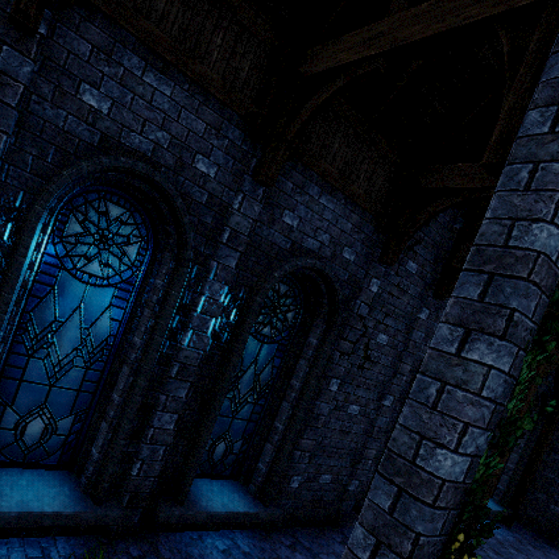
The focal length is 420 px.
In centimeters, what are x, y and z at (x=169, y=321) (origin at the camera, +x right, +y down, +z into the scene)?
(-139, 54, 515)

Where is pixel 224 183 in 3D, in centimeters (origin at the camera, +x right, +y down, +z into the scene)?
(-74, -121, 568)

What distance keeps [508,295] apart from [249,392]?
4.95 metres

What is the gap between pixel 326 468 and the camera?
26.3 ft

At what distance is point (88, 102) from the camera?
14.9 feet

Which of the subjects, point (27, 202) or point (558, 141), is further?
point (27, 202)

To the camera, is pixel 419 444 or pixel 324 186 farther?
pixel 324 186

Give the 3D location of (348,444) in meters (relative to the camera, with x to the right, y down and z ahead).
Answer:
(1.39, 3.38, 8.33)

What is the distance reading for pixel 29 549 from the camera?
14.7 feet

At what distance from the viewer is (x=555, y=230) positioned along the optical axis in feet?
9.54

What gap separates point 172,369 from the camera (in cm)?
552

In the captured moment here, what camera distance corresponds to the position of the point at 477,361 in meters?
2.83

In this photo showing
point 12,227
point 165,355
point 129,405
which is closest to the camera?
point 12,227

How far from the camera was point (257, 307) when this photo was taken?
5.99 meters

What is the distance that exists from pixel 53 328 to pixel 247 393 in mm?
3320

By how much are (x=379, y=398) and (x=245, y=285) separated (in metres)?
4.32

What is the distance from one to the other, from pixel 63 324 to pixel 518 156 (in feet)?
16.0

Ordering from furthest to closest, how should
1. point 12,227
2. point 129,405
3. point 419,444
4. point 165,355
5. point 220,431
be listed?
point 220,431
point 165,355
point 129,405
point 12,227
point 419,444

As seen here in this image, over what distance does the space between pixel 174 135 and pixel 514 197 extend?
369cm

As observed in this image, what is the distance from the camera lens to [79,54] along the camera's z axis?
174 inches

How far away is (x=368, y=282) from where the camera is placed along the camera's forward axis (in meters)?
7.71

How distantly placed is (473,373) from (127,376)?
4007 millimetres

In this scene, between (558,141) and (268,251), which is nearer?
(558,141)
